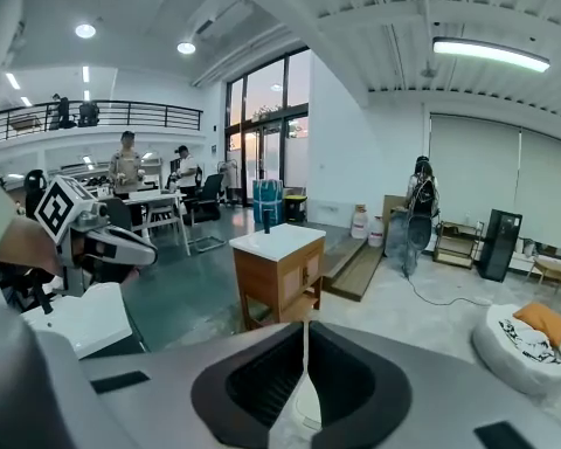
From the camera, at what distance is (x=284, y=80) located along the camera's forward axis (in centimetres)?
410.8

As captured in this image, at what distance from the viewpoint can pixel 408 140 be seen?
245.1 centimetres

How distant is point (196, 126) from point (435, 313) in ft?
27.202

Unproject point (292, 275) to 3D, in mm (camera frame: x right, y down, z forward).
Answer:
(72, 315, 1070)

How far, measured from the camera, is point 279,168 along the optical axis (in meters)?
4.572

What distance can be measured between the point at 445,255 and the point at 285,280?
286.5cm

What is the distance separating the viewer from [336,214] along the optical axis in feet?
11.123

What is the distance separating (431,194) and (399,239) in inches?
35.20

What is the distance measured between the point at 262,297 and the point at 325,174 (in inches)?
120.49

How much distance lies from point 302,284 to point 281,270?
303 millimetres

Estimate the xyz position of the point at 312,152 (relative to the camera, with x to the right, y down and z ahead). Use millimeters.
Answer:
(652, -1542, 3639)

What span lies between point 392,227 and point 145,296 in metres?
3.128

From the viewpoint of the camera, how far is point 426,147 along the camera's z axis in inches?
89.56

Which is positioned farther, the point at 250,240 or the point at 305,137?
the point at 305,137

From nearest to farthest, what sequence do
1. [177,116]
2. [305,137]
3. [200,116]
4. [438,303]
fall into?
1. [438,303]
2. [305,137]
3. [177,116]
4. [200,116]

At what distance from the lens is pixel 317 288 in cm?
147.5

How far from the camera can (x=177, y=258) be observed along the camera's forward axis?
2.016m

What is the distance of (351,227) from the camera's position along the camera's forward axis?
3201 millimetres

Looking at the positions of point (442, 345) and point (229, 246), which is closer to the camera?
point (442, 345)

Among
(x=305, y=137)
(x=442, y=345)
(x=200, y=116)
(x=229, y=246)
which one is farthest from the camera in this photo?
(x=200, y=116)

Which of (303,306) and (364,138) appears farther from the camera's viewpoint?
(364,138)

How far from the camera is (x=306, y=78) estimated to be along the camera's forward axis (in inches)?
147.36

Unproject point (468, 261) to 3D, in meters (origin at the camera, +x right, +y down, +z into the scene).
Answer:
(2.966, 0.527, 1.863)
